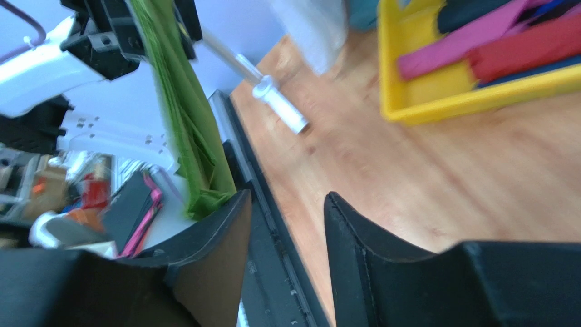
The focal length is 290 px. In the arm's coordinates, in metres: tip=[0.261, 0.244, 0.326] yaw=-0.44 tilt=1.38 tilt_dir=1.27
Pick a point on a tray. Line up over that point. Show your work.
Tray: pixel (436, 105)
Where the gripper would land: (435, 261)
Offset right in the image ~ 0.054 m
Offset up in the image ~ 0.185 m
Image right, in the arm's axes = (cos(yaw), sin(yaw)) = (cos(-0.44), sin(-0.44)) = (0.905, -0.426)
Image up, in the arm's axes = (-sin(yaw), cos(yaw)) = (0.426, 0.905)
Move = offset right * image right + offset up * image up = 0.054 * (0.905, -0.426) + 0.185 * (0.426, 0.905) = (0.128, 0.144) m
Target = tip + move = (0.261, 0.244) + (0.128, 0.144) = (0.389, 0.388) m
Length of the move = sqrt(0.128**2 + 0.144**2) = 0.193 m
Lined up before the move (within 0.02 m)? 0.193 >= 0.02, so no
